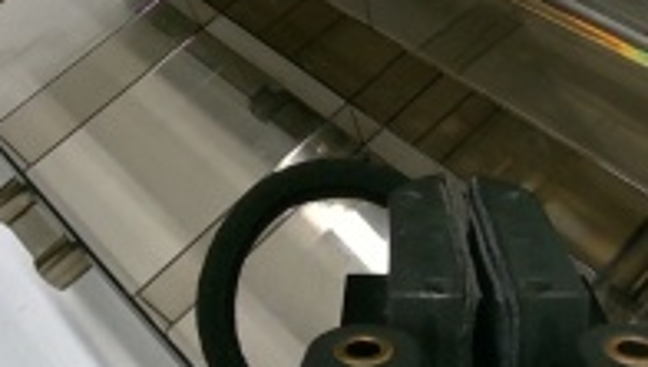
Input: Does pixel <457, 328> lie beyond 12cm of the camera? Return a boolean.
Output: False
Input: Does pixel <28, 77> lie beyond 10cm of the camera? Return a boolean.
Output: True
Input: Does pixel <157, 209> lie beyond 33cm of the camera? Return a boolean.
Output: False
Input: Does pixel <461, 269> lie beyond 3cm of the camera? Return a boolean.
Output: True
Input: Does pixel <596, 41> lie beyond 15cm of the camera? Return a boolean.
Output: False
Input: Does pixel <57, 153> lie beyond 50cm of the camera? Return a boolean.
Output: False
Input: What's the distance to pixel <216, 173> from the camera position in centimeters? Tell me briefly.
Output: It's 24cm away.
